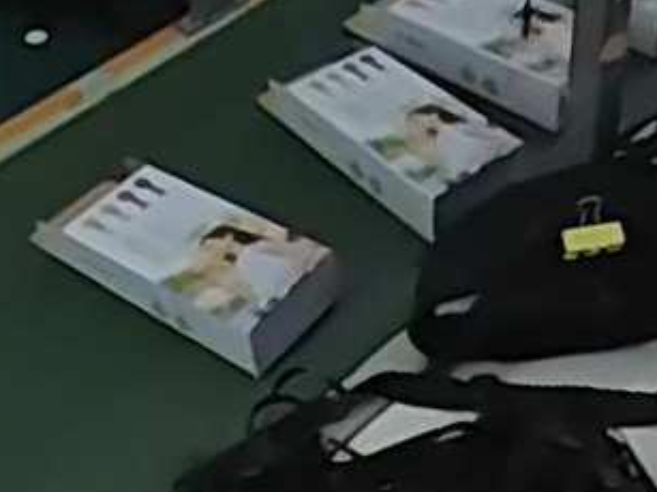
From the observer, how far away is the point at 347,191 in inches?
41.79

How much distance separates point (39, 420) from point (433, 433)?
0.28 metres

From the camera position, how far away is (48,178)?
1050mm

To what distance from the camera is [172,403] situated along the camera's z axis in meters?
0.93

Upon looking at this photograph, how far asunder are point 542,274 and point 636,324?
0.08m

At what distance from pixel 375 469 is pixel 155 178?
29.1 cm

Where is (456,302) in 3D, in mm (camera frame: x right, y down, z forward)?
(89, 39, 916)

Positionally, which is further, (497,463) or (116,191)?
(116,191)

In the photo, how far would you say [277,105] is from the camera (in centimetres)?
107.1

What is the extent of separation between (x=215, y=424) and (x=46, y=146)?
1.006 ft

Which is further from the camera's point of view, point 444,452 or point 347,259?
point 347,259

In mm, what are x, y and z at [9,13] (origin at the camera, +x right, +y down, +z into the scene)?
(-291, -212, 1215)

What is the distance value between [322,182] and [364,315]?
14.0 cm

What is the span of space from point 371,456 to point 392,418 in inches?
1.35

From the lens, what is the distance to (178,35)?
1.18m

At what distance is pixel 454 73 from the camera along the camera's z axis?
3.623ft

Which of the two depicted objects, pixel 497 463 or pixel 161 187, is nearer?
pixel 497 463

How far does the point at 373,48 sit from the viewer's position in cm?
110.3

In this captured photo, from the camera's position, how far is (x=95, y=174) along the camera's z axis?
3.437 feet

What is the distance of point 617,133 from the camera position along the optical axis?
3.541 ft

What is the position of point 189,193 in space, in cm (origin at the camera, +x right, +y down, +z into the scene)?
(-10.2, -3.8, 97.5)
